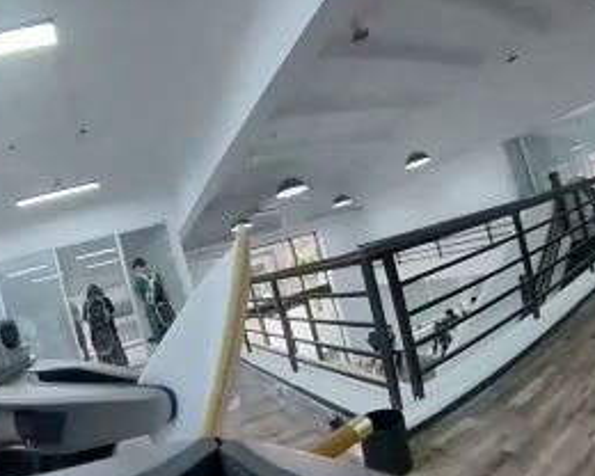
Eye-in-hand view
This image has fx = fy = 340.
The spot at column 81, row 8 sits 230 cm from the camera.
The spot at column 152, row 431 sits 16 cm from the camera.
The spot at column 442, row 399 sits 182 cm from the camera.
The spot at column 74, row 369 sits 19 cm from the camera.
The spot at column 419, row 417 sits 170 cm from the camera.
The spot at column 477, row 401 sits 183 cm from the camera.
Seen from the camera, the spot at column 323, row 415 lies at a depth of 221 cm.
The spot at column 323, row 415 lies at a distance from the spot at column 74, row 369 of about 233 cm.
